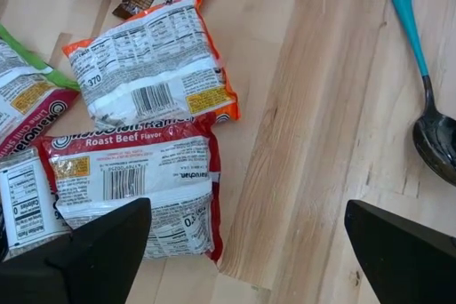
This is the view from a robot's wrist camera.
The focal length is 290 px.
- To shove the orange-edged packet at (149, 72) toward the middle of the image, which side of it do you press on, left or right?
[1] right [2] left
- 2
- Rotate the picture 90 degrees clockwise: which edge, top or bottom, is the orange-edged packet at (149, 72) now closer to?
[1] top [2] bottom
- 1
